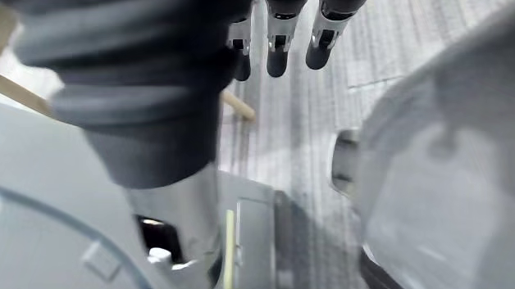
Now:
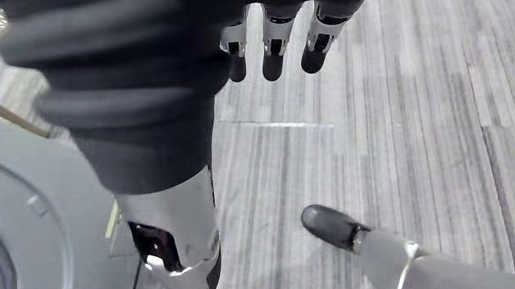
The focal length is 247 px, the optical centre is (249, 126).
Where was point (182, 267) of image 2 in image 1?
on the gripper
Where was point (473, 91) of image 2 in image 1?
out of view
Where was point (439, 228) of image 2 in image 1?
out of view
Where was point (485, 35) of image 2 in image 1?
out of view
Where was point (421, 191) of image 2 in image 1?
out of view
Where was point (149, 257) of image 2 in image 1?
on the gripper
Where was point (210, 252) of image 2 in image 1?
on the gripper
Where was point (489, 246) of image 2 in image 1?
out of view
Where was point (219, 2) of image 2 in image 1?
on the gripper
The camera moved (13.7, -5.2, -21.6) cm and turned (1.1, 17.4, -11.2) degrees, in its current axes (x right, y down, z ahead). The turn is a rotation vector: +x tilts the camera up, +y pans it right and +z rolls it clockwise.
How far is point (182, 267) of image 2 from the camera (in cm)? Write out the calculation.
In image 1: it moves with the camera, so can't triangulate
Depth ≈ 6.1 cm
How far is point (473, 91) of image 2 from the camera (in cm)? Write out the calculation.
In image 1: out of view, so can't triangulate
Depth ≈ 62.5 cm
